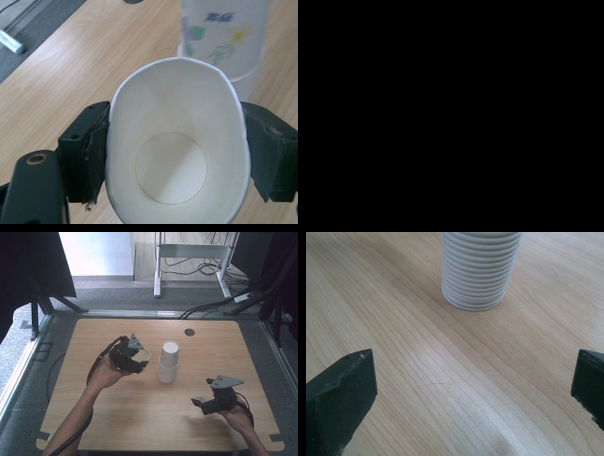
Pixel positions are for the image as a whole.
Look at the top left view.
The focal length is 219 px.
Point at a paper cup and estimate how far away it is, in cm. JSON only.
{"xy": [176, 161], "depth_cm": 13.6}
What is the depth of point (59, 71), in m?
0.353
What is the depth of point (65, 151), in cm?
7.4
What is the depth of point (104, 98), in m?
0.315
